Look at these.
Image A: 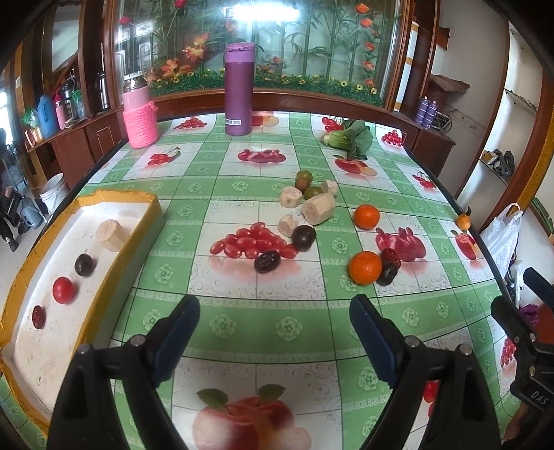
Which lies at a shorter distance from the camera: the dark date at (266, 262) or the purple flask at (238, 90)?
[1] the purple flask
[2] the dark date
2
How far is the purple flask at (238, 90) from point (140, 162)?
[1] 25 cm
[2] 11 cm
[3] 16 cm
1
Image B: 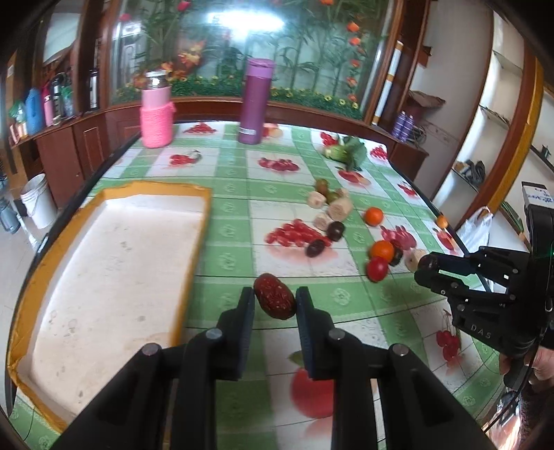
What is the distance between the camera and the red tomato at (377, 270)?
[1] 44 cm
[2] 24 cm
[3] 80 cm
2
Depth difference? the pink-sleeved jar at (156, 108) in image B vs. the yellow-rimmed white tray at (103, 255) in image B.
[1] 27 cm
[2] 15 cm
2
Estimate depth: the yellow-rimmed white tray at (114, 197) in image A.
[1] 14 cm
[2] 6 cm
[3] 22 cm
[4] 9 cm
3
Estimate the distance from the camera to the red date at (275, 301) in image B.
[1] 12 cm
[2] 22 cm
1
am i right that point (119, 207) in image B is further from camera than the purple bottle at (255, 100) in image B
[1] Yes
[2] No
2
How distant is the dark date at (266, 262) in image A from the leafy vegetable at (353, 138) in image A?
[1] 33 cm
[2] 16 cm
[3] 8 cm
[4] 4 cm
1
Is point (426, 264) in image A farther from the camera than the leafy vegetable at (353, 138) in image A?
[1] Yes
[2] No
2
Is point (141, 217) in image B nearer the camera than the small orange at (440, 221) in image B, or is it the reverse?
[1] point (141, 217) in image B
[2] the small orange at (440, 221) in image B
1
